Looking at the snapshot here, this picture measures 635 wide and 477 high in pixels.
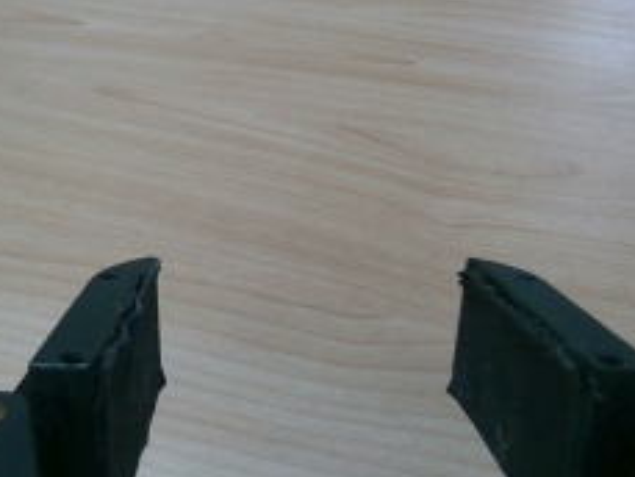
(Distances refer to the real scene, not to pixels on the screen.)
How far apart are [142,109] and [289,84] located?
0.232ft

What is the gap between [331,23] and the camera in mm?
330

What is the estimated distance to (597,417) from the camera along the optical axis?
0.240 feet

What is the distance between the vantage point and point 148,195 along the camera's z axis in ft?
0.778

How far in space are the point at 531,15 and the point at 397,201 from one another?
6.72 inches

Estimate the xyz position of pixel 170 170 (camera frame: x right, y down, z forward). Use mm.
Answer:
(-61, -28, 247)

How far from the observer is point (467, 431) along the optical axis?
18.1 cm

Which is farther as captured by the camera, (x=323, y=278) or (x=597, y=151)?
(x=597, y=151)

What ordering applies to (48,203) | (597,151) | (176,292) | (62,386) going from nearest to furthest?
(62,386)
(176,292)
(48,203)
(597,151)

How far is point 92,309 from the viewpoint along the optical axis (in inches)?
3.18

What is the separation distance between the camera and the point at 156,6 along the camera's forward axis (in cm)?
33.4

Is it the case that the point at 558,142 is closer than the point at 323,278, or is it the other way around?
the point at 323,278

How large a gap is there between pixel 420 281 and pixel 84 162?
14.6 centimetres

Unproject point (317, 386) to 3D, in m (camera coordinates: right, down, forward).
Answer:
(0.000, 0.046, 0.187)

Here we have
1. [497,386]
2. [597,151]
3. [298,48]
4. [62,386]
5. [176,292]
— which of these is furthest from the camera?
[298,48]

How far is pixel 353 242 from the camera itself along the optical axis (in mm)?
228

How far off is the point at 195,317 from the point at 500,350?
0.425 ft

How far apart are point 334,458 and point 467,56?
0.221m

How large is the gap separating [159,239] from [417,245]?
0.096 meters

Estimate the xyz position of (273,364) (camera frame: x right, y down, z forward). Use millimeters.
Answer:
(-14, 40, 191)

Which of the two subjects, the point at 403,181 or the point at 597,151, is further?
the point at 597,151

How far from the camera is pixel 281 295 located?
209 mm

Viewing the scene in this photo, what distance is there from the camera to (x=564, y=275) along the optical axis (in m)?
0.223
